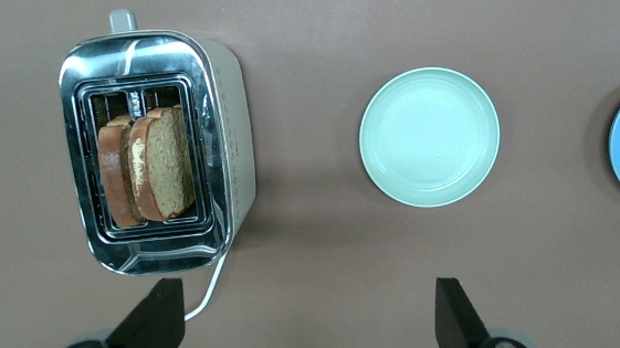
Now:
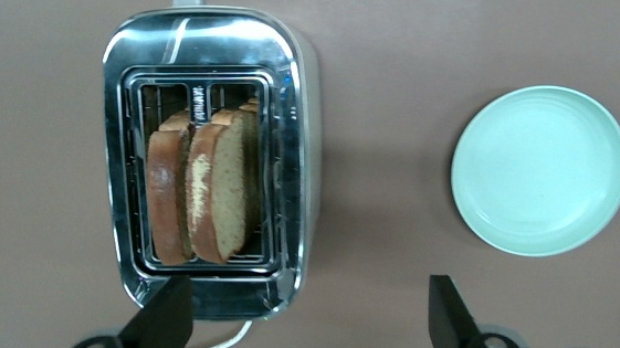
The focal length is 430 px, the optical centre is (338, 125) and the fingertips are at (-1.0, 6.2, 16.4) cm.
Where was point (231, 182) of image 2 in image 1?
[166, 160]
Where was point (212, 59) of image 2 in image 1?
[142, 70]
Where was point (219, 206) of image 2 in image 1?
[156, 176]
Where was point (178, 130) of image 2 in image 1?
[121, 125]
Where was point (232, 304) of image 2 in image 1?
[179, 257]
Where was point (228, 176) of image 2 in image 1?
[162, 155]
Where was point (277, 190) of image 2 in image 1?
[203, 164]
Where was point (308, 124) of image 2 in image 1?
[224, 112]
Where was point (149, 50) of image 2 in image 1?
[94, 68]
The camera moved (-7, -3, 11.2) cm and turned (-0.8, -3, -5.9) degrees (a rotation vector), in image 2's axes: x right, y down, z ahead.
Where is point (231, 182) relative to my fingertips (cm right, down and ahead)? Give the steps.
Same point in image 1: (166, 160)
Lens distortion: small
Corrected for the turn = (166, 160) rotated by (0.8, 3, 5.9) degrees = (189, 137)
Parallax in y = 137 - 182 = -45 px
Pixels from centre = 137 - 125 = 12 px
Depth = (focal length · move down - pixels from centre · move ahead) / parallax = (430 · (-3) - 12 · 11.2) / (-45) = (-1290 - 134.4) / (-45) = -1424.4 / (-45) = 31.7 cm
Right of the camera = (x - centre x) · depth / focal length = (231 - 338) · 31.7 / 430 = -7.9 cm
Down from the camera = (y - centre y) · depth / focal length = (182 - 125) · 31.7 / 430 = 4.2 cm
Offset = (right, down, depth) - fingertips = (-7.9, 4.2, 31.7) - (-1.0, 6.2, 16.4) = (-6.9, -2.0, 15.3) cm
Between the fingers? no
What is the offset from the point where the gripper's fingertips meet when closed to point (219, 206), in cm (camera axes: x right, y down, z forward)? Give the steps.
Same point in image 1: (156, 176)
Lens distortion: small
Corrected for the turn = (156, 176) rotated by (0.8, 3, 5.9) degrees = (178, 152)
Parallax in y = 152 - 206 = -54 px
Pixels from centre = 152 - 125 = 27 px
Depth = (focal length · move down - pixels from centre · move ahead) / parallax = (430 · (-3) - 27 · 11.2) / (-54) = (-1290 - 302.4) / (-54) = -1592.4 / (-54) = 29.5 cm
Right of the camera = (x - centre x) · depth / focal length = (219 - 338) · 29.5 / 430 = -8.2 cm
Down from the camera = (y - centre y) · depth / focal length = (206 - 125) · 29.5 / 430 = 5.6 cm
Offset = (right, down, depth) - fingertips = (-8.2, 5.6, 29.5) - (-1.0, 6.2, 16.4) = (-7.2, -0.6, 13.1) cm
Between the fingers? no
